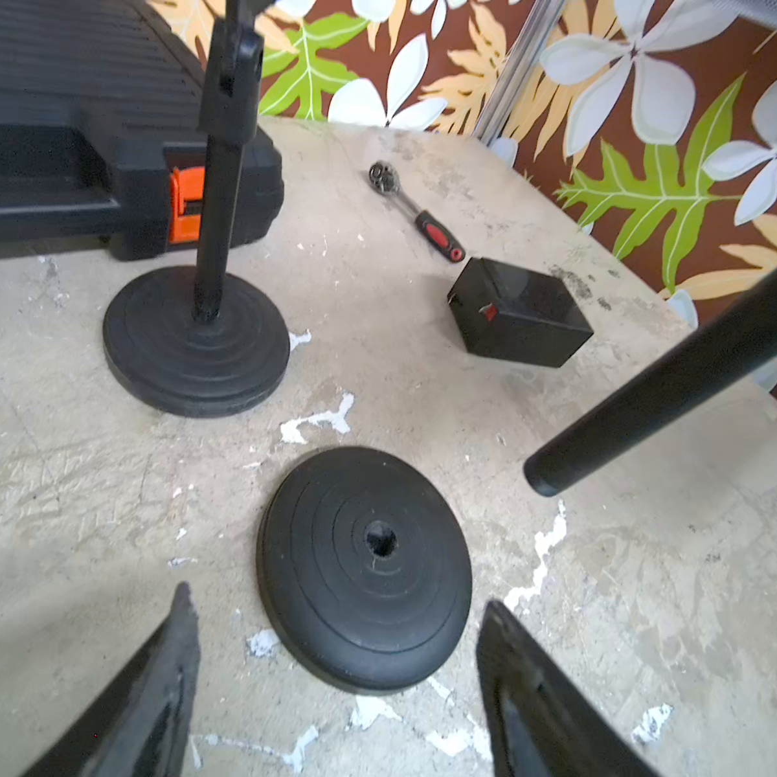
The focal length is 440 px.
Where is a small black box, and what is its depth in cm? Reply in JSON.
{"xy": [515, 311], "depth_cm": 34.1}
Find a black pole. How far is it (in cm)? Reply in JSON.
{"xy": [722, 351], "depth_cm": 11.3}
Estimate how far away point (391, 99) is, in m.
0.658
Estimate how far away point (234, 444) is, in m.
0.248
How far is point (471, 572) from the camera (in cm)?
23.6
